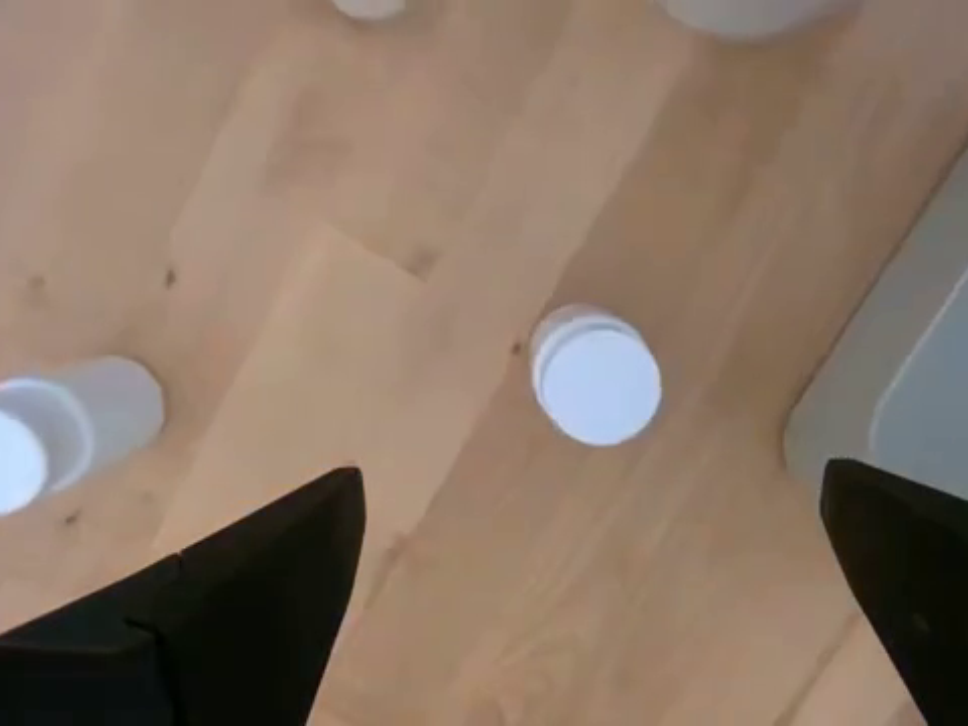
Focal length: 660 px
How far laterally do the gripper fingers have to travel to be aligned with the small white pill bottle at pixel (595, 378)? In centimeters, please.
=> Right by 0.9 centimetres
